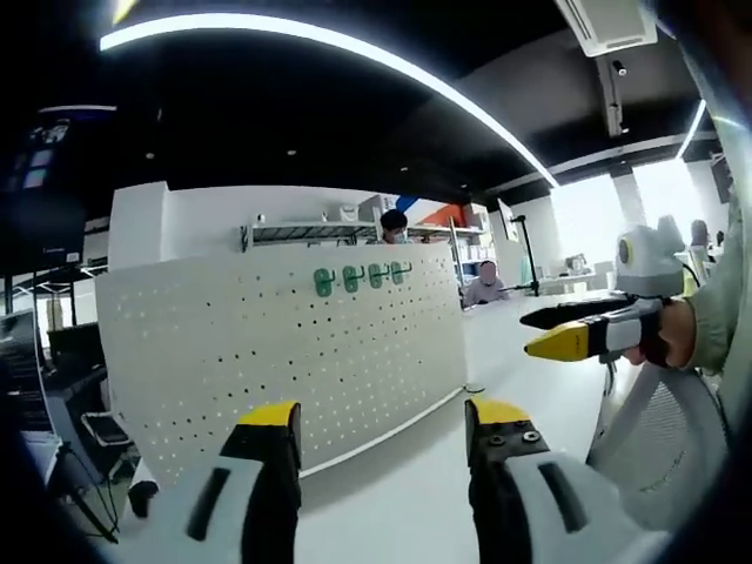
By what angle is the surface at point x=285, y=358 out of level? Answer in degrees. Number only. 89
